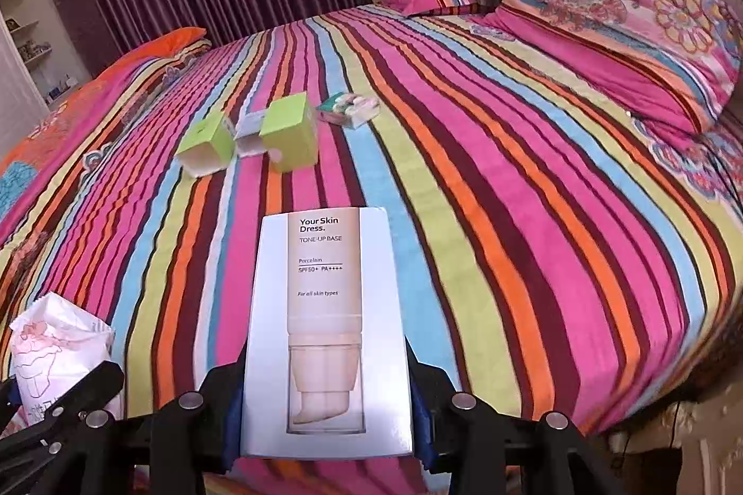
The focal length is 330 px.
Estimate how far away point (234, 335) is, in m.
0.231
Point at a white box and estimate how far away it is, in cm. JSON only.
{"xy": [365, 420], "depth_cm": 7.9}
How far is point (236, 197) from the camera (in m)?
0.345
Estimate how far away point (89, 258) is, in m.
0.366
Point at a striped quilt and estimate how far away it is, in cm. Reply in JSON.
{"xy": [571, 267], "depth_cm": 19.1}
